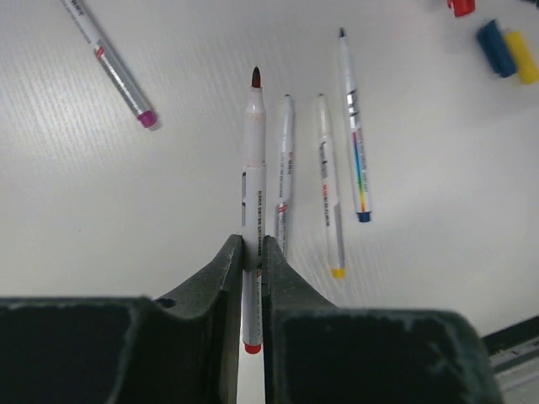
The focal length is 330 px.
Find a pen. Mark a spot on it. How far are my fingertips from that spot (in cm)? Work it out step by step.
Where the fingertips would meet: at (271, 245), depth ≈ 14.9 cm
Pen: at (358, 160), depth ≈ 23.2 cm
Forward = object depth − fingertip depth = 23.2 − 14.9 = 8.3 cm
Right of the fingertips ≈ 6.2 cm
Down from the fingertips ≈ -5.0 cm
Total distance = √(forward² + right² + down²) = √(8.3² + 6.2² + (-5.0)²) = 11.5 cm
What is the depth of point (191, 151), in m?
0.222
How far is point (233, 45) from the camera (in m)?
0.219
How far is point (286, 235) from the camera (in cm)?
23.4
